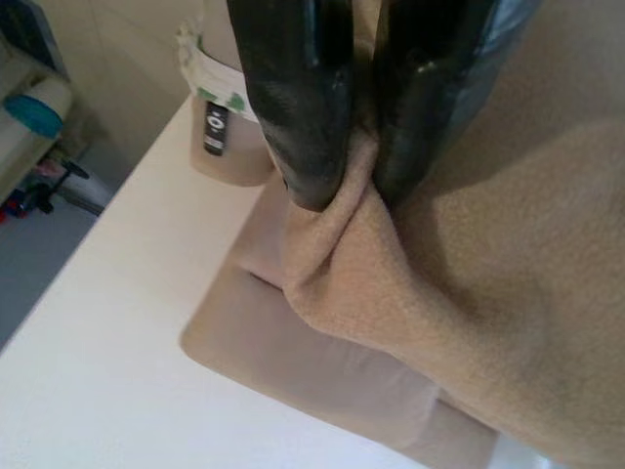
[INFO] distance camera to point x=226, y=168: 0.89 meters
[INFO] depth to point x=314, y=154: 0.07 meters
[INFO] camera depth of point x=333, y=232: 0.08 meters
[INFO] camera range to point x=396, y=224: 0.09 meters
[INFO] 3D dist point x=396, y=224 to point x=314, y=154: 0.03 meters
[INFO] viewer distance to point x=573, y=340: 0.09 meters
